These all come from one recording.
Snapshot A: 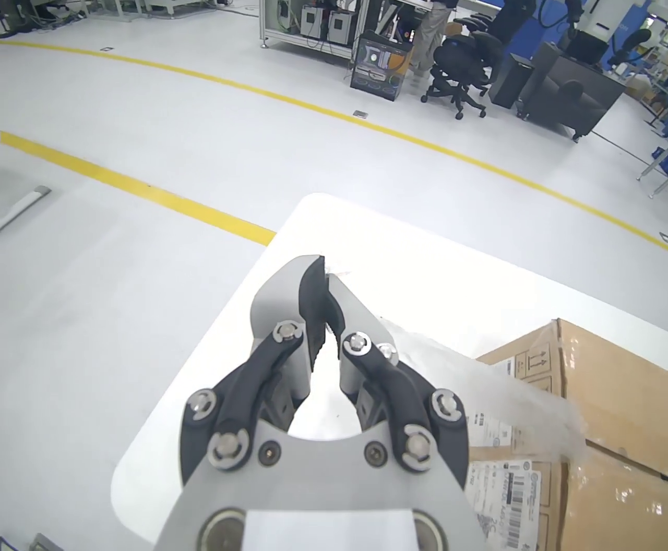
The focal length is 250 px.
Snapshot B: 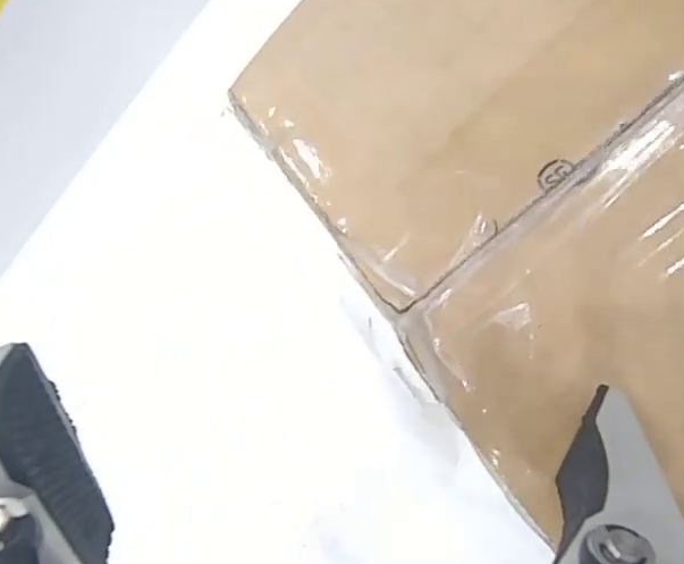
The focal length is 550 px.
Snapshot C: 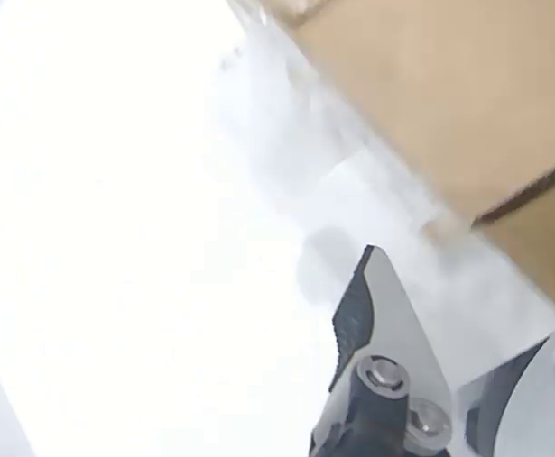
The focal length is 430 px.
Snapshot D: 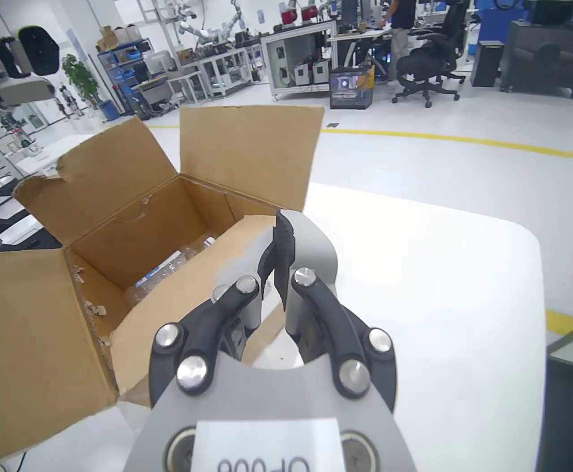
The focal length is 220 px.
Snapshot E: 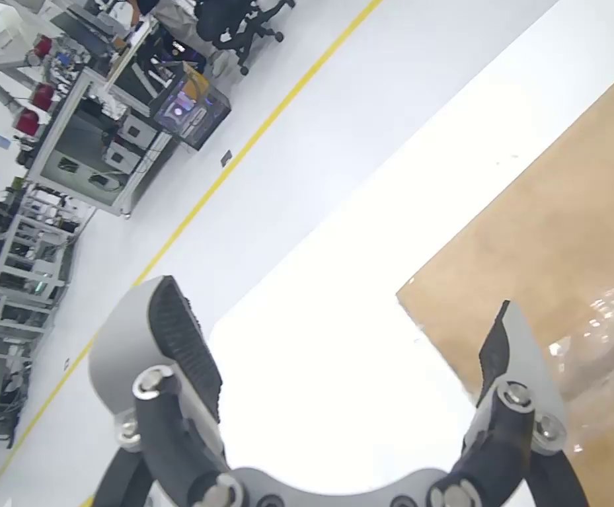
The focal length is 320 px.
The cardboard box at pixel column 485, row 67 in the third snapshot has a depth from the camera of 7.9 inches.
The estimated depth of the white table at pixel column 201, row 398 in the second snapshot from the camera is 15.5 inches.
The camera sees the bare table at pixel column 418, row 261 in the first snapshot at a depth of 18.8 inches.
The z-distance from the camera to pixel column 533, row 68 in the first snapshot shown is 93.5 inches.
